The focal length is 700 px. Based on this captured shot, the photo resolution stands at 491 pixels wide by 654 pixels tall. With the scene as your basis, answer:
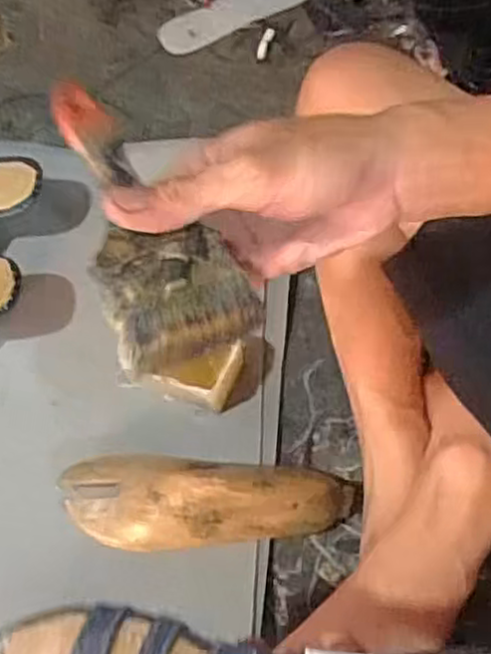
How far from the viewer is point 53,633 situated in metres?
0.291

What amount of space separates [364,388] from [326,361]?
0.115m

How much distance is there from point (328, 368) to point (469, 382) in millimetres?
182

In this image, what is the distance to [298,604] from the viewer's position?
566mm

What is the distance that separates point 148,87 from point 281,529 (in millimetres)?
513

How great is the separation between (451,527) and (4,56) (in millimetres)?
717

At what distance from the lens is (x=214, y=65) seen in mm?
824

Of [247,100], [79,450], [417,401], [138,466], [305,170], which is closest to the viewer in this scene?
[305,170]

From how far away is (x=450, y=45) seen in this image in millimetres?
692

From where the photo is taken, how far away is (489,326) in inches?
19.67

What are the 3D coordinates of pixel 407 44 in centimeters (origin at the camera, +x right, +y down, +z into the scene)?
(18.7, -32.0, 82.1)

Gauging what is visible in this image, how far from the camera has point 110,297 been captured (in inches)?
12.00

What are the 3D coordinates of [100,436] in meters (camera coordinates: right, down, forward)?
(-0.133, 0.103, 0.649)

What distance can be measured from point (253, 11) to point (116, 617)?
74.9 centimetres

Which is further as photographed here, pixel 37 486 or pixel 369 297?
pixel 37 486

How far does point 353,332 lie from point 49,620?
1.062 feet

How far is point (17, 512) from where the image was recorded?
0.622 m

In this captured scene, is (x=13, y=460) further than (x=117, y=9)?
No

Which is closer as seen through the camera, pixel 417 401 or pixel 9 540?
pixel 417 401

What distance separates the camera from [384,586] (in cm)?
43.5

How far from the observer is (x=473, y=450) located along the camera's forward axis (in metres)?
0.472

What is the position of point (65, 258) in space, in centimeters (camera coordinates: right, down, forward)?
(-17.5, -6.5, 70.3)

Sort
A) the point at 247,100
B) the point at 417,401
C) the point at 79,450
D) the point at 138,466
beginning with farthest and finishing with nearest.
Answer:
the point at 247,100
the point at 79,450
the point at 138,466
the point at 417,401
